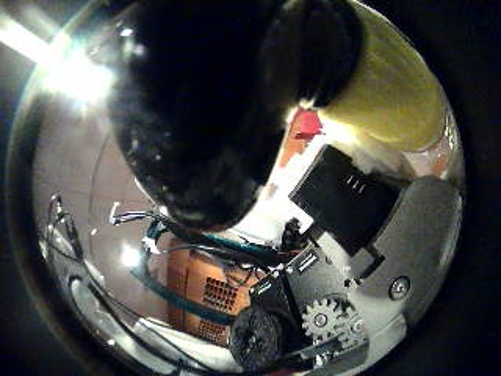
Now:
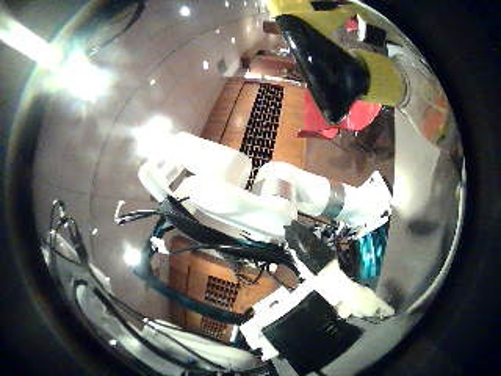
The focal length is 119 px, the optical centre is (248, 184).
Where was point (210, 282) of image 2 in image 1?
[209, 284]
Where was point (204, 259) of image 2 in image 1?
[202, 261]
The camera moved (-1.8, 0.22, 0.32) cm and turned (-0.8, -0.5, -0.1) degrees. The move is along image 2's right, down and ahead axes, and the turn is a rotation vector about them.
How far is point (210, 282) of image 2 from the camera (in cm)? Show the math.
In image 1: (209, 284)
Lens distortion: too large to triangulate
Depth by eye: about 237.9 cm
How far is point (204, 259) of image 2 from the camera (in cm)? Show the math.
In image 1: (202, 261)
Lens distortion: too large to triangulate
Depth by eye: about 252.1 cm
